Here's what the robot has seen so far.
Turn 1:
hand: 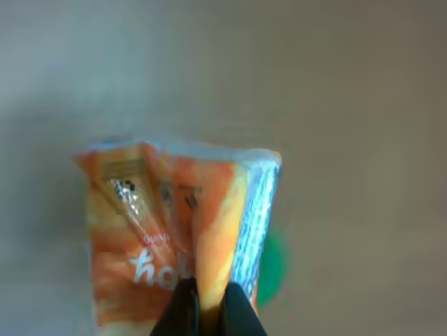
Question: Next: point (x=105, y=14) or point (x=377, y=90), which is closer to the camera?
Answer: Point (x=105, y=14), by the look of it.

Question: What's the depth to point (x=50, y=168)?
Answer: 29.7 centimetres, roughly.

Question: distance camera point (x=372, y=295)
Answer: Approximately 44.8 centimetres.

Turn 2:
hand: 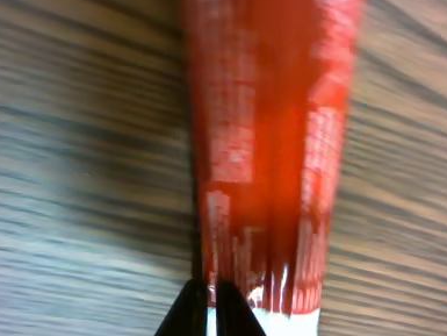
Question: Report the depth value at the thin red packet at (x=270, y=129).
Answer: 8.0 centimetres, roughly.

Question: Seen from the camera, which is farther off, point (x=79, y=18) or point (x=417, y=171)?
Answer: Point (x=417, y=171) sits farther back.

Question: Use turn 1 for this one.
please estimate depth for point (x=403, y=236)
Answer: Looks like 46.5 centimetres.

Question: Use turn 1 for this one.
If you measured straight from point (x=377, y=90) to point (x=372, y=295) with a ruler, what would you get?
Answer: roughly 24.1 centimetres

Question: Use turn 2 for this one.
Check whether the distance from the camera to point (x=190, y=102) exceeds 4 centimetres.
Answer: Yes

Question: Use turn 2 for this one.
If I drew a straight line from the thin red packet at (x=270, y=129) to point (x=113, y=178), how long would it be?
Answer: About 3.5 centimetres apart.

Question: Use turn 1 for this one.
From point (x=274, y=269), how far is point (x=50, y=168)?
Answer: roughly 23.6 centimetres

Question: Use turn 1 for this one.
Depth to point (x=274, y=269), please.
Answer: Its depth is about 39.0 centimetres.

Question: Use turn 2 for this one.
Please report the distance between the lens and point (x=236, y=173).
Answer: Roughly 8.3 centimetres.

